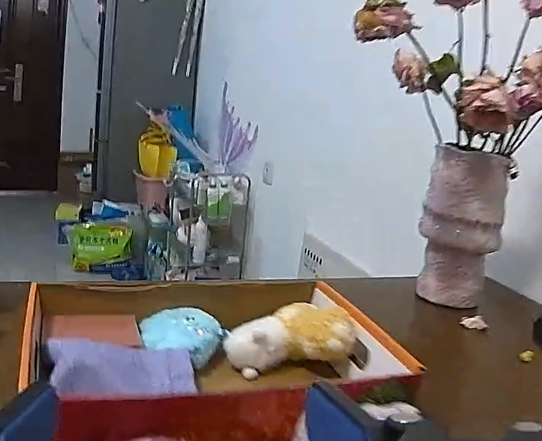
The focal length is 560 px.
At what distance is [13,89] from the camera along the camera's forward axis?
170.66 inches

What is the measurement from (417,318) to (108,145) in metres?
2.657

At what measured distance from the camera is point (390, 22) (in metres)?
0.586

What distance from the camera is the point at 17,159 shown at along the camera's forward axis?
447.9 centimetres

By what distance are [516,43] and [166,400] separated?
3.036 feet

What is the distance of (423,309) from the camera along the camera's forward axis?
2.653ft

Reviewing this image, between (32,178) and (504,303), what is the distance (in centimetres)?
445.7

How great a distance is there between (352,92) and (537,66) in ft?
3.068

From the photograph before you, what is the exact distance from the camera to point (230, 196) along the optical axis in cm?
218.5

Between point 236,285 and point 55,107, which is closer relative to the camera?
point 236,285

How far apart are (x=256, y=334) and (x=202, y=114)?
264.8 centimetres

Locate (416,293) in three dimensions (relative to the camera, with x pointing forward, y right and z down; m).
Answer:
(0.881, 0.236, 0.114)

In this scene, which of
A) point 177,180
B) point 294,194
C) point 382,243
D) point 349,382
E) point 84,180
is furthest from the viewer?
point 84,180

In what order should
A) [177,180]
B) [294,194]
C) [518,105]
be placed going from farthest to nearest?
[177,180] > [294,194] > [518,105]

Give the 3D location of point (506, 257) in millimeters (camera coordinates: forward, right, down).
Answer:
(1007, 453, 64)

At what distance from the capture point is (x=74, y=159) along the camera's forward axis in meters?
4.626

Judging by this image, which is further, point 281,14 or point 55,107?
point 55,107

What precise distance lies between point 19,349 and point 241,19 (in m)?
2.216

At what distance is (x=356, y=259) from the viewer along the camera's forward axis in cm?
155.8

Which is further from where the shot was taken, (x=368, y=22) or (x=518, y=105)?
(x=518, y=105)

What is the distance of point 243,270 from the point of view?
2.369 m

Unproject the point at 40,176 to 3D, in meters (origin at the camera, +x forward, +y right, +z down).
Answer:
(4.597, -1.991, -0.399)

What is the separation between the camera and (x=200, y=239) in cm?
232.1
